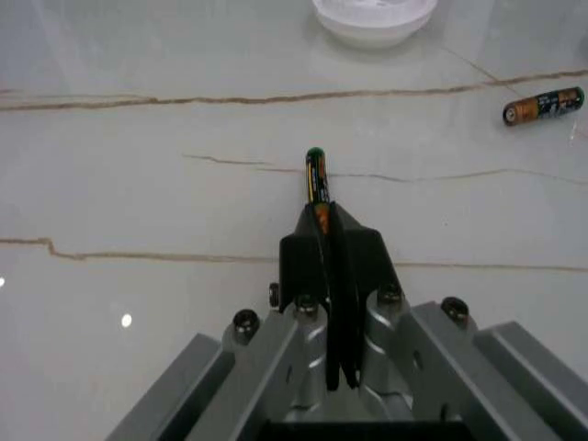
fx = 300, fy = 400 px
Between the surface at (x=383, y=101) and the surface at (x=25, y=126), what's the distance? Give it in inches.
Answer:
approximately 7.9 inches
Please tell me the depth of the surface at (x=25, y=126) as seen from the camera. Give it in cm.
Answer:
approximately 16.4 centimetres
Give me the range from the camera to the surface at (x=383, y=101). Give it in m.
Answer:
approximately 0.163 metres
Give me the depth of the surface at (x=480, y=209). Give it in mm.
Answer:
approximately 122 millimetres
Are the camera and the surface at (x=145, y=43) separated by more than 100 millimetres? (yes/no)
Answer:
yes
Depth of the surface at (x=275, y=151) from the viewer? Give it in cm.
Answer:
approximately 14.5 centimetres
